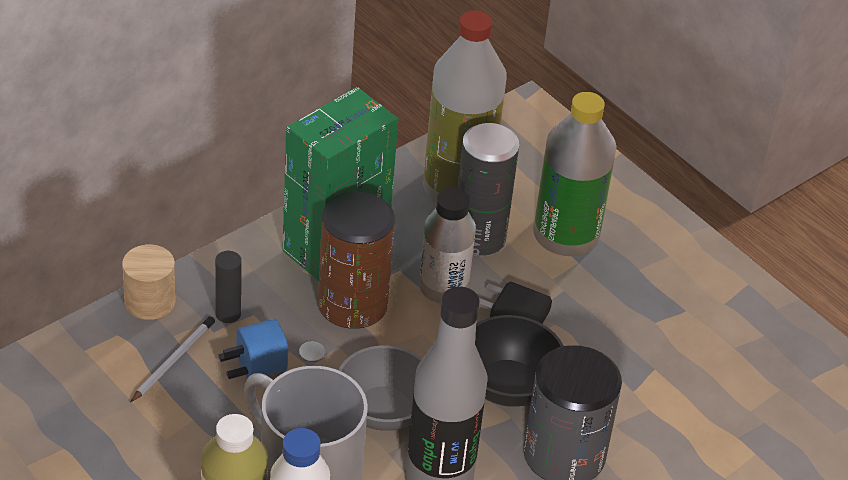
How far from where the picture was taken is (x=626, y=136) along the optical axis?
3.43m

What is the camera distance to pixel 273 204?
2.56 m

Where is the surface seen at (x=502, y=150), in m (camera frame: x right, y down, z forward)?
(0.073, -0.083, 1.906)

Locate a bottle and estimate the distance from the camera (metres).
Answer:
[447, 245], 1.893 metres

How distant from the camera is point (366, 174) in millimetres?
1901

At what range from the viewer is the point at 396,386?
1864 mm

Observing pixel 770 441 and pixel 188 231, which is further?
pixel 188 231

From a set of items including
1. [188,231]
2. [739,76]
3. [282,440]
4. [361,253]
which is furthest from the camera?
[739,76]

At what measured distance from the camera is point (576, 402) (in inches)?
68.02

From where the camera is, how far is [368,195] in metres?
1.87

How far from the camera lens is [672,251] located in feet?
6.62

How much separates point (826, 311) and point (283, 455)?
1.70 metres

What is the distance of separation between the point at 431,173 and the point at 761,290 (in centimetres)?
34.2

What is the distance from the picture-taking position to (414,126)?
3407 millimetres

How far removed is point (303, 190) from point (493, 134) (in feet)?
0.61

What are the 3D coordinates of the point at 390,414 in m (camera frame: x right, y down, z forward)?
(-0.030, 0.157, 1.842)

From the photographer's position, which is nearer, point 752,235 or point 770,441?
point 770,441

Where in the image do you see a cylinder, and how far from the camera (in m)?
[228,286], 1.876 m

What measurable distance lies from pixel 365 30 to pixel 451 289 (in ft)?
6.48
